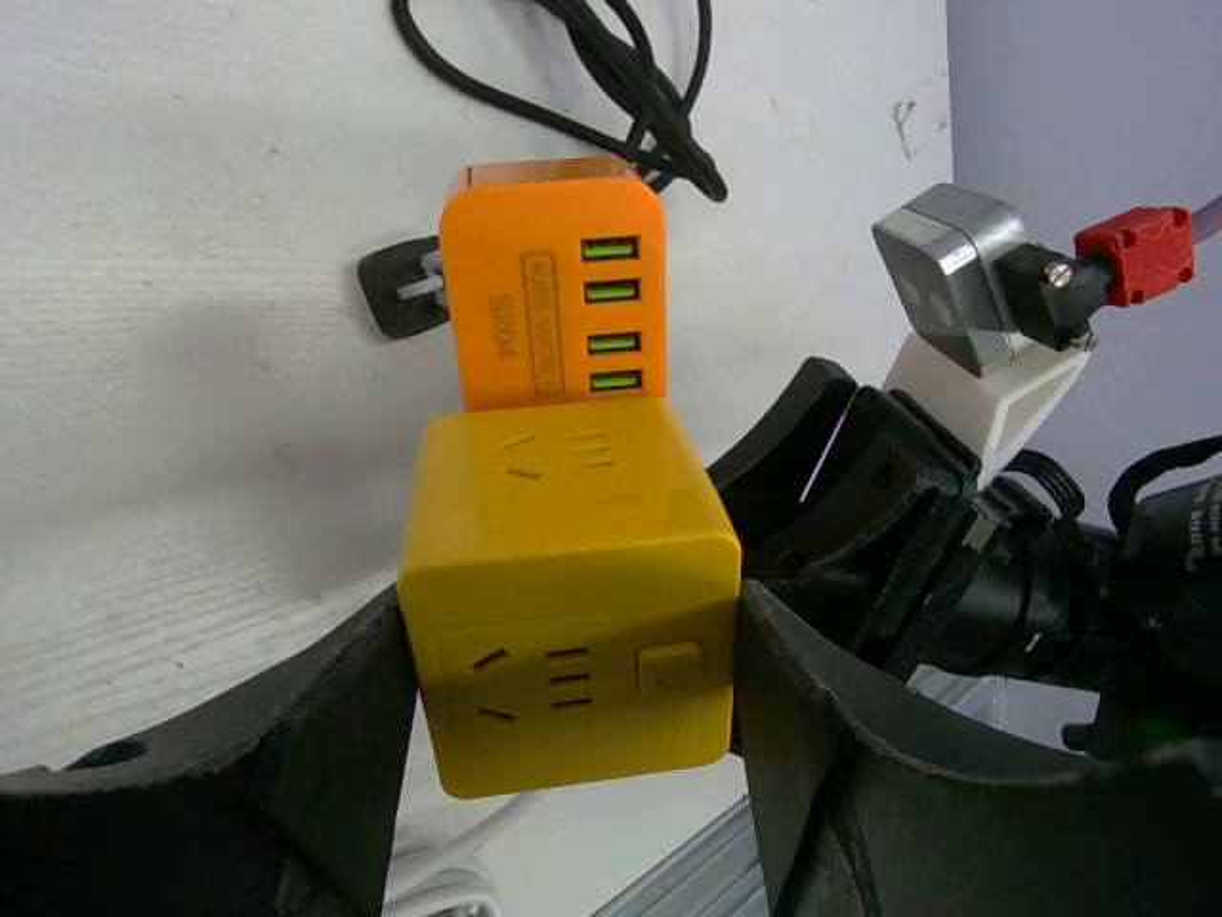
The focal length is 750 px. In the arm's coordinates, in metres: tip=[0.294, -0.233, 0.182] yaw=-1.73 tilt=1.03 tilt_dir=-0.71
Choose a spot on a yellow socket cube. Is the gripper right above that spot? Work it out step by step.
Yellow socket cube: pixel (571, 554)
Spot straight below the gripper: (582, 587)
Offset right in the picture ≈ -0.019 m
Offset up in the picture ≈ 0.010 m
Picture right, in the arm's axes = (cos(yaw), sin(yaw)) = (cos(-1.73), sin(-1.73)) = (-0.159, -0.987)
Picture up, in the arm's axes = (-sin(yaw), cos(yaw)) = (0.987, -0.159)
Move = offset right * picture right + offset up * picture up = -0.019 * (-0.159, -0.987) + 0.010 * (0.987, -0.159) = (0.013, 0.017) m
New position = tip + move = (0.294, -0.233) + (0.013, 0.017) = (0.307, -0.216) m
Length of the move = sqrt(0.013^2 + 0.017^2) = 0.021 m
Lined up (within 0.02 m)? 0.021 >= 0.02, so no
